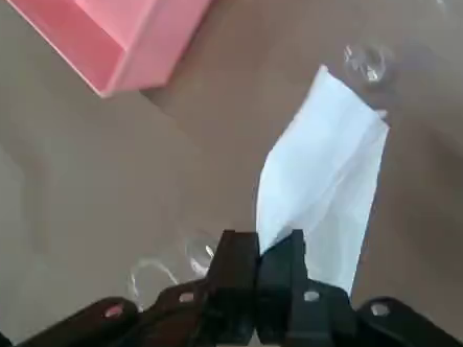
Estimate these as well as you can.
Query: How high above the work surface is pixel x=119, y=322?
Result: 366 mm
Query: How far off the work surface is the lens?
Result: 428 mm
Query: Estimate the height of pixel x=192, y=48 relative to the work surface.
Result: 0 mm
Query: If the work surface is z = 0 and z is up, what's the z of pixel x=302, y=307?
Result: 344 mm
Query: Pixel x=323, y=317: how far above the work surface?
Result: 347 mm
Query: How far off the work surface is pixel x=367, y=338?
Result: 341 mm
